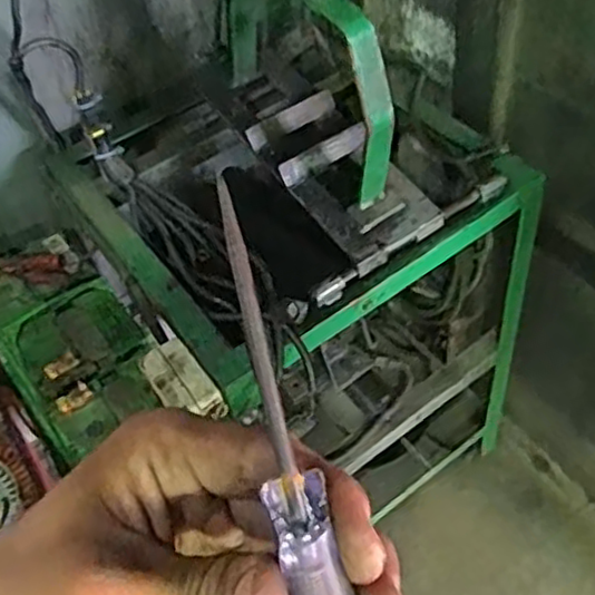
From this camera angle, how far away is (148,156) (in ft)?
3.67

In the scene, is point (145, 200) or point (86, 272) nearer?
point (145, 200)

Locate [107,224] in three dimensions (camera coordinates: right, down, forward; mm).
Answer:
(-276, -108, 1063)

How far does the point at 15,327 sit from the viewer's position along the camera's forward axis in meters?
1.15

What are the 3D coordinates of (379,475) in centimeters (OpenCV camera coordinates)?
(17.3, 37.0, 158.4)

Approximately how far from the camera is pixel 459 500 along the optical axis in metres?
1.53

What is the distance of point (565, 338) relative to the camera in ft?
4.48

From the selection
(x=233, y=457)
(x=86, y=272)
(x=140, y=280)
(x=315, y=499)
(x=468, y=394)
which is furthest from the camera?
(x=468, y=394)

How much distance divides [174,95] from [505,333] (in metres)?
0.71

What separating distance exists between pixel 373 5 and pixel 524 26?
37.5cm

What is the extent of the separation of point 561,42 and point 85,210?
0.72 metres

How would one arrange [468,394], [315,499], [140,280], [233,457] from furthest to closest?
[468,394] → [140,280] → [233,457] → [315,499]

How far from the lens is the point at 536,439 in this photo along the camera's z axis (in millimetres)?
1561

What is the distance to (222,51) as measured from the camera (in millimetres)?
1018

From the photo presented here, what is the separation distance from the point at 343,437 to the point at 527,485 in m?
0.54

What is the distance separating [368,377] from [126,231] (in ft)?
1.52

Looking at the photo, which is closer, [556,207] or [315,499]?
[315,499]

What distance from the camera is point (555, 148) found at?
112.6cm

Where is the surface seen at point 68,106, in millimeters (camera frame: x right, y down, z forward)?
(-369, -309, 1161)

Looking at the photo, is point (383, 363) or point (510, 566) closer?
point (383, 363)

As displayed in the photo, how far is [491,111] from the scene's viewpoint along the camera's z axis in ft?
3.79

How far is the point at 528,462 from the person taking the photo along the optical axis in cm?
157.5

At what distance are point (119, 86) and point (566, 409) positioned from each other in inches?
41.08
